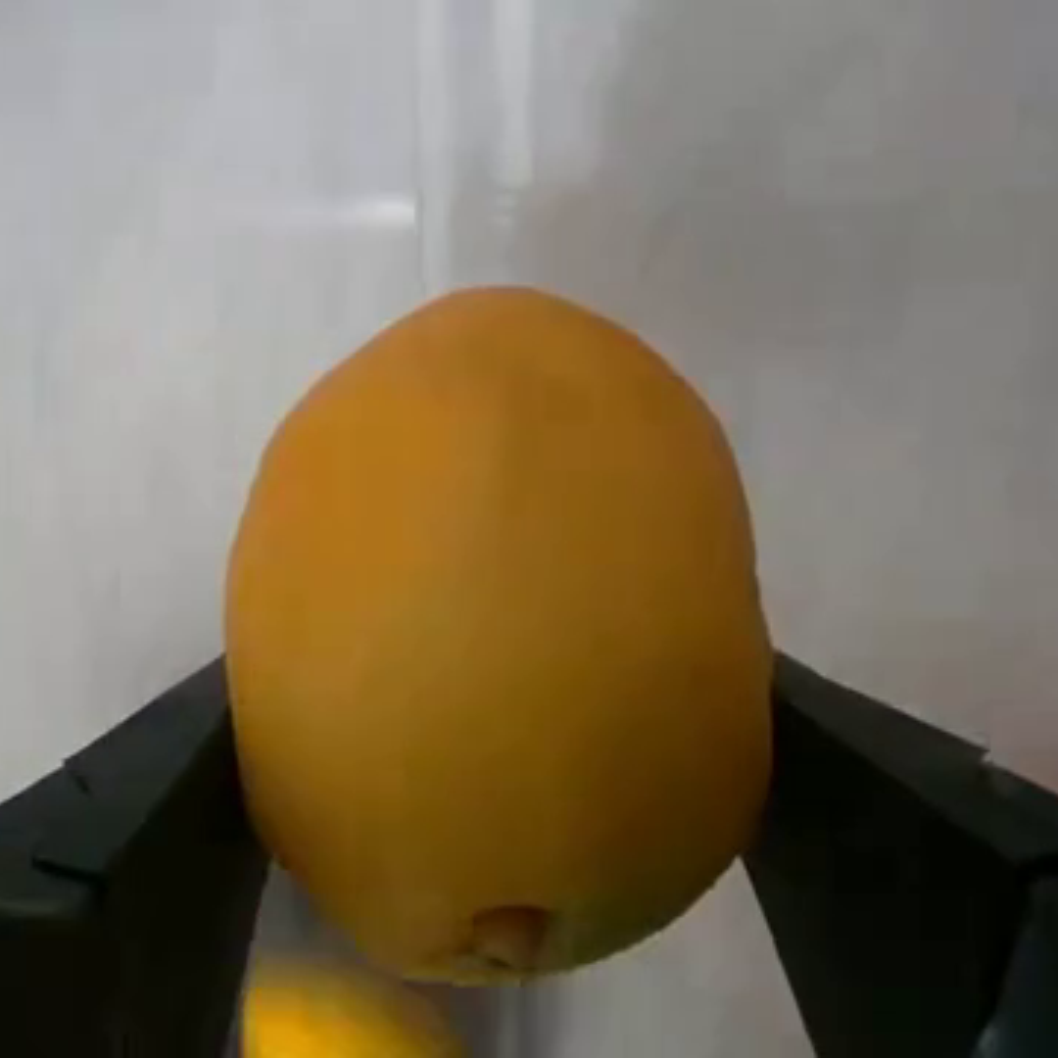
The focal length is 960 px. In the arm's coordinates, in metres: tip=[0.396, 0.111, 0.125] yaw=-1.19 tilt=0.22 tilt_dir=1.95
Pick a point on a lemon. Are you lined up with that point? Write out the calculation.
Lemon: pixel (498, 636)
Spot straight below the gripper: (498, 705)
Error right in the picture: about 0.003 m
Error up in the picture: about 0.021 m
Picture right, in the arm's axes = (cos(yaw), sin(yaw)) = (cos(-1.19), sin(-1.19)) = (0.372, -0.928)
Picture up, in the arm's axes = (-sin(yaw), cos(yaw)) = (0.928, 0.372)
Move = error right * picture right + error up * picture up = 0.003 * (0.372, -0.928) + 0.021 * (0.928, 0.372) = (0.021, 0.005) m
Target = tip + move = (0.396, 0.111) + (0.021, 0.005) = (0.417, 0.116) m
Length of the move = sqrt(0.021^2 + 0.005^2) = 0.022 m
Lined up (within 0.02 m)? 0.022 >= 0.02, so no
